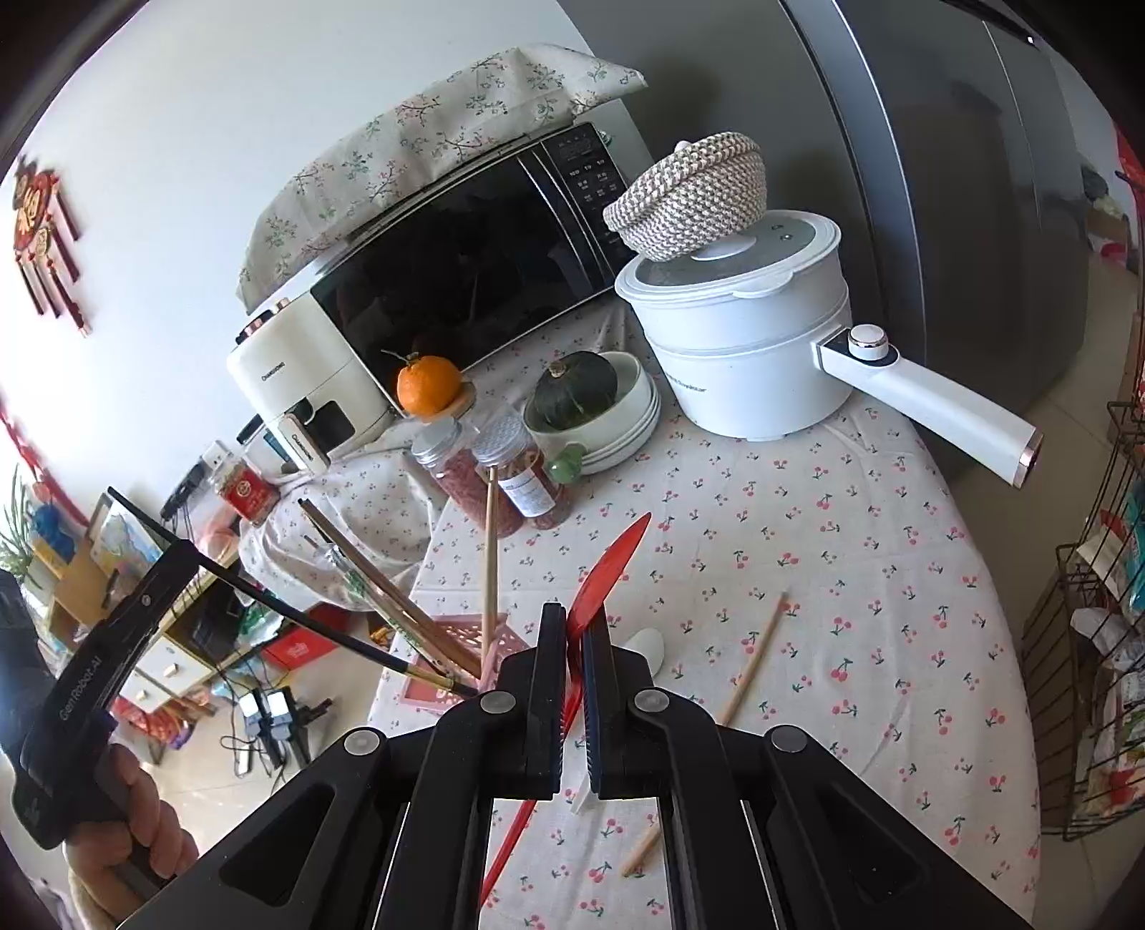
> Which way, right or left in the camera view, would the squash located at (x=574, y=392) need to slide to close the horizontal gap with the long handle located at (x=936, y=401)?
right
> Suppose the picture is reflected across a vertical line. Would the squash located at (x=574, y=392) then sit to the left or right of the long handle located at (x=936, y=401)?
right
